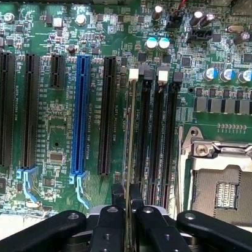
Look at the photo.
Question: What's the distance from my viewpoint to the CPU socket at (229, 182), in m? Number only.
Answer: 0.191

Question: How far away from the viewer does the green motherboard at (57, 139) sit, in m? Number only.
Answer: 0.191

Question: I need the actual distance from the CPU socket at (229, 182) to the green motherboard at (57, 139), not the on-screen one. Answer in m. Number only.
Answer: 0.137

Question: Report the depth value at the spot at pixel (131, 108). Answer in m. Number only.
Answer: 0.187

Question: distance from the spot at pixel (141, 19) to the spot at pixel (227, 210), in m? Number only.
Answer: 0.161

